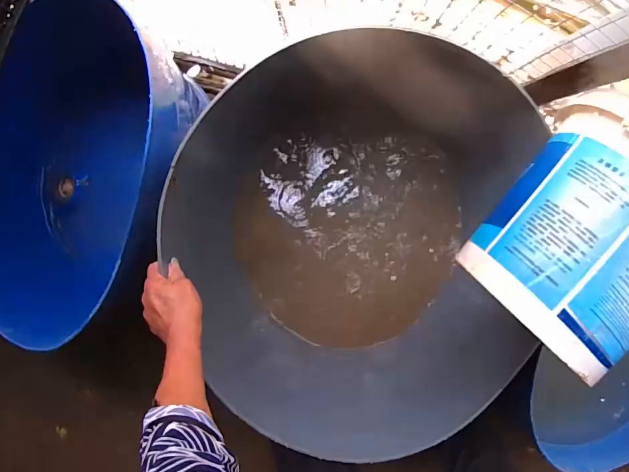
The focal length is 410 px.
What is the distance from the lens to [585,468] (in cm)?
58.0

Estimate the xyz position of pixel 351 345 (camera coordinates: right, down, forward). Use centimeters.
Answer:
(8.3, 26.0, 95.4)

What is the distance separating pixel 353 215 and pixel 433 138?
0.25 meters

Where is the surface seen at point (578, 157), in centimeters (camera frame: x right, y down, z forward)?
(25.5, -8.2, 33.9)

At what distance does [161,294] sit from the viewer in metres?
0.46

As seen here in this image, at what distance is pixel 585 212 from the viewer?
0.32 m

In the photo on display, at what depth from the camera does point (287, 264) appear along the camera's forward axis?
91.2cm

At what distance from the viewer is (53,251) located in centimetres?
90.1

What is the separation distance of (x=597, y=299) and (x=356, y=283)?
613mm

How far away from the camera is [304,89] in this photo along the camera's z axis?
0.88 meters

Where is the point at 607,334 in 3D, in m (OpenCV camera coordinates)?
(0.270, 0.093, 0.304)

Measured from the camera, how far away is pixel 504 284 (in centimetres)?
35.2

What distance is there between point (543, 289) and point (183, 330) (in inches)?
14.70

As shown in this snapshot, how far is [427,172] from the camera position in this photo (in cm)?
88.5

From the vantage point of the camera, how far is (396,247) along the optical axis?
2.918 ft
